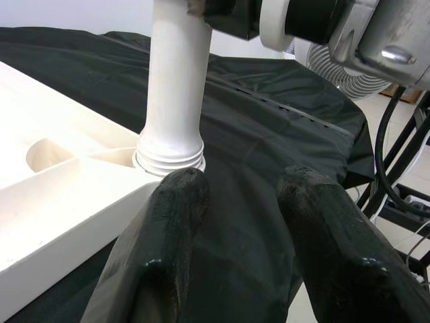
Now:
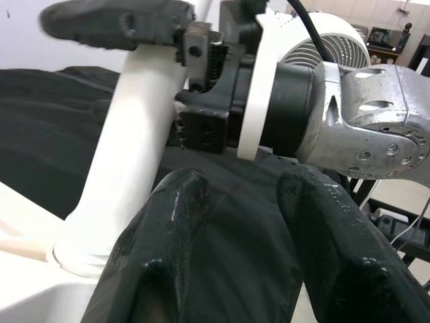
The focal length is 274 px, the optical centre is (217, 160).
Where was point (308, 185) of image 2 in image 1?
on the gripper
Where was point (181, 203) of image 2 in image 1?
on the gripper
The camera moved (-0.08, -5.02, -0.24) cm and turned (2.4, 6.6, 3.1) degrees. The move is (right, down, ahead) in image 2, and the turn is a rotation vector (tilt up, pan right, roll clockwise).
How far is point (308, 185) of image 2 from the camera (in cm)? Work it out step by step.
Same point in image 1: it moves with the camera, so can't triangulate
Depth by eye ≈ 7.7 cm
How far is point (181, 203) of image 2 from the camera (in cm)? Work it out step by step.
Same point in image 1: it moves with the camera, so can't triangulate
Depth by eye ≈ 7.2 cm
